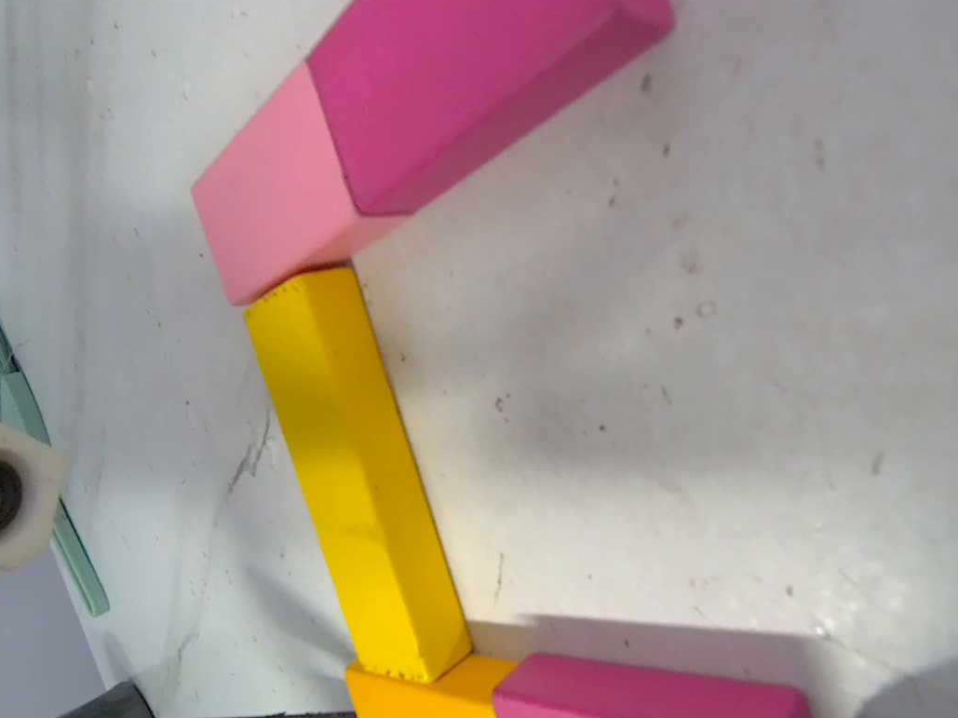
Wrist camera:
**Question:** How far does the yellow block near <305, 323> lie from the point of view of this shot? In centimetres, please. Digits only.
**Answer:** 13.6

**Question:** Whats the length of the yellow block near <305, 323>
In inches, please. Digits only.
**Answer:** 3.5

